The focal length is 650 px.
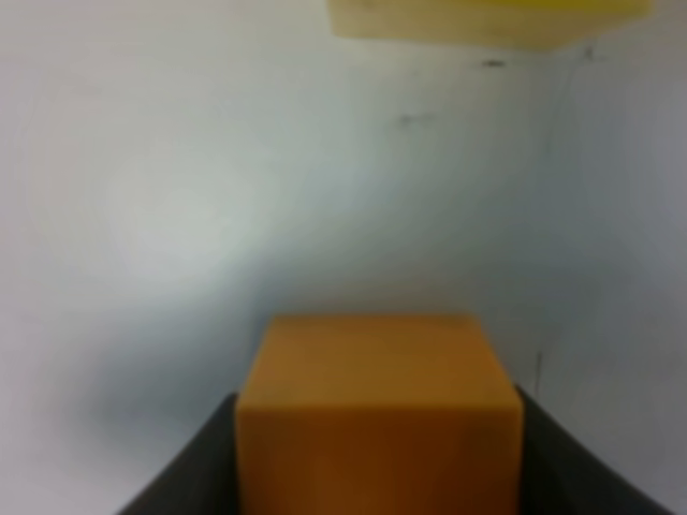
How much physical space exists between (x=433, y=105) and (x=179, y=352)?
70 millimetres

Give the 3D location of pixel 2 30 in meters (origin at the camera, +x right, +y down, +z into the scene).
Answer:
(-0.062, -0.041, 0.120)

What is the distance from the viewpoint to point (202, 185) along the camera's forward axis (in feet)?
0.414

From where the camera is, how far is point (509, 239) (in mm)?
133

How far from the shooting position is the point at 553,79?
0.124 m

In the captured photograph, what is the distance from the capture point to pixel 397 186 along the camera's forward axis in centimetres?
12.8

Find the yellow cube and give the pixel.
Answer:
[483,19]

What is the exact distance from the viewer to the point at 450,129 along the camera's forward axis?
0.126 meters

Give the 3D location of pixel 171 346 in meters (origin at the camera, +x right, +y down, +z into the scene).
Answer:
(-0.035, 0.018, 0.133)

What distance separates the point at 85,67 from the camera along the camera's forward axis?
0.121 meters

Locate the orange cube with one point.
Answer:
(378, 366)

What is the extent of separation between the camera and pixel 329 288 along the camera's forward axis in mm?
134

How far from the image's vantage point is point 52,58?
0.396ft

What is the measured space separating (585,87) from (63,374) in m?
0.117

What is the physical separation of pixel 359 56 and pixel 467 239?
42 mm

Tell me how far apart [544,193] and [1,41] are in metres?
0.106
